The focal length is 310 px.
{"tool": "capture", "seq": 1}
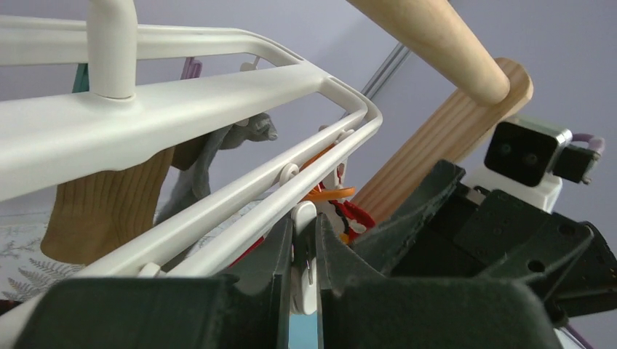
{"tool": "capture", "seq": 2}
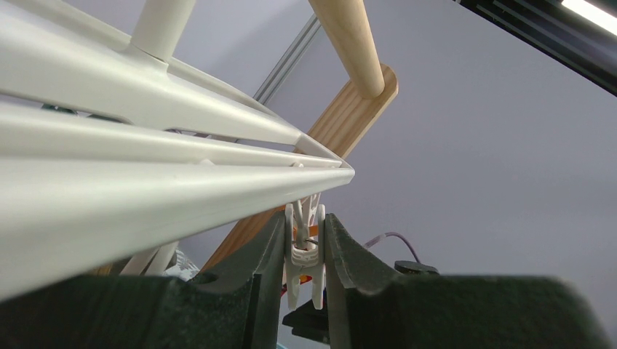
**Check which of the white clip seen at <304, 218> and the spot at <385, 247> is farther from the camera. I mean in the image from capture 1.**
spot at <385, 247>

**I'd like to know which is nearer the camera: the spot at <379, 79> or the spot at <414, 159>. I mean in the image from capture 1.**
spot at <414, 159>

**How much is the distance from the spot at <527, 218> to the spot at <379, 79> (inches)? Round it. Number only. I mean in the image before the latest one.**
25

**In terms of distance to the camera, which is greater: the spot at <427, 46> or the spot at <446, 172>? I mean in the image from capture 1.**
spot at <446, 172>

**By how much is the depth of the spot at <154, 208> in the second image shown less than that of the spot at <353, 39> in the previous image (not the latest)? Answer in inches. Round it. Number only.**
23

